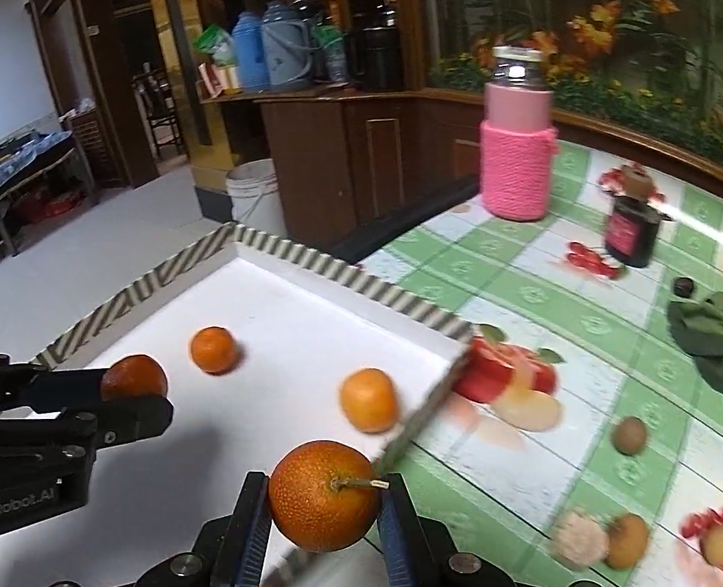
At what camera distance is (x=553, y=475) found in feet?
0.652

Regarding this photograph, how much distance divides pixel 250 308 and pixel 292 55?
1346 millimetres

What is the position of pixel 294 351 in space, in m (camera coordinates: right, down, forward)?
(-0.044, 0.038, 0.275)

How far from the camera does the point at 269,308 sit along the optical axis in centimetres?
31.0

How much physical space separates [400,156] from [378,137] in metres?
0.103

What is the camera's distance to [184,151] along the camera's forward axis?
12.555ft

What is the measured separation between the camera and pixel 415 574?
6.7cm

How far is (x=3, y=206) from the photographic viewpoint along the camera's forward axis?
250.6 centimetres

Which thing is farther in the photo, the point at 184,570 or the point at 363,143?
the point at 363,143

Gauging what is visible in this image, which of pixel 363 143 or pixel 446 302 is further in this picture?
pixel 363 143

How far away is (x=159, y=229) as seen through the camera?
2.375m

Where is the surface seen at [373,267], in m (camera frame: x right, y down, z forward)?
(0.011, -0.022, 0.367)

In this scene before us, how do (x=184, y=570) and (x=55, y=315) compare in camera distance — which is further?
(x=55, y=315)

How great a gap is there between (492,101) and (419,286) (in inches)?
8.43

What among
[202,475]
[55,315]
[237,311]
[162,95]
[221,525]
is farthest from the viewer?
[162,95]

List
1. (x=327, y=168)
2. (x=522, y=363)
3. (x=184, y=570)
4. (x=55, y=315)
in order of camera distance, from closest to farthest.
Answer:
(x=184, y=570)
(x=522, y=363)
(x=327, y=168)
(x=55, y=315)

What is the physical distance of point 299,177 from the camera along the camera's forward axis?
1.630 meters

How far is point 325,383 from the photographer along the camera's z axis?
25.4 cm

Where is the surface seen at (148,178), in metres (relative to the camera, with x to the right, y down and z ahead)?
(-1.856, -1.114, 3.369)

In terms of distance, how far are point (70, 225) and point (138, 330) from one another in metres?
3.331

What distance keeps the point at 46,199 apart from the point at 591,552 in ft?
14.172

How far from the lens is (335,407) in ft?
0.784

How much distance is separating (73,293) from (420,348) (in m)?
2.261
